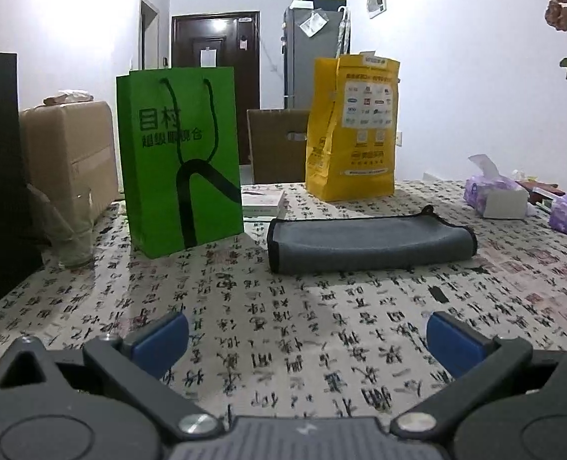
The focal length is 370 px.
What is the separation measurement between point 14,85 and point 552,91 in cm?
132.2

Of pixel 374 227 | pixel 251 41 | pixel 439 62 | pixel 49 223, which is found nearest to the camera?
pixel 49 223

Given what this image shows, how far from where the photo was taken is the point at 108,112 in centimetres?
73.9

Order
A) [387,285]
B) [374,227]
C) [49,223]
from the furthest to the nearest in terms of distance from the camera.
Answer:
[374,227] → [49,223] → [387,285]

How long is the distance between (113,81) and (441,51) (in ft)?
8.170

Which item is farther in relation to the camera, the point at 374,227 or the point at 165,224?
the point at 374,227

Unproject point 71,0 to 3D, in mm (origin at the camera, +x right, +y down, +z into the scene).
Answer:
(-1758, -1836, 2247)

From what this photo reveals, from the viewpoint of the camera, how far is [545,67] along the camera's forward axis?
886mm

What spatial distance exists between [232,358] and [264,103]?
4.801 meters

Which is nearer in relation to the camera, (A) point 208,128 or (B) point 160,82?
(B) point 160,82

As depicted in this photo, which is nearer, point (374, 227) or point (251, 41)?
point (374, 227)

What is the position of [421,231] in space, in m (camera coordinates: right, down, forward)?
(0.216, 0.002, 0.561)

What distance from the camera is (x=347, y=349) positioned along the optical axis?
33.4 cm

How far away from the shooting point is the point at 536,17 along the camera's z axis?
86.2 centimetres

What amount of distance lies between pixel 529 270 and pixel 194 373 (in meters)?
0.465

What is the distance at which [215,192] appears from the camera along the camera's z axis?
58.2cm

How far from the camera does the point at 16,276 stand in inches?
17.17

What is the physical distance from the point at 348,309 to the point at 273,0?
5.068m

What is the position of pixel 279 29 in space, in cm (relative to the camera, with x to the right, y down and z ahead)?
(-9.1, -267.2, 449.7)

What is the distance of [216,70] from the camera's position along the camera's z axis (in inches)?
20.86

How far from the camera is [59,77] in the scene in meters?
2.343

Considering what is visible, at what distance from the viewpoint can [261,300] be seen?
0.426 metres

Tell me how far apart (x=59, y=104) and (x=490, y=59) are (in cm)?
141.4
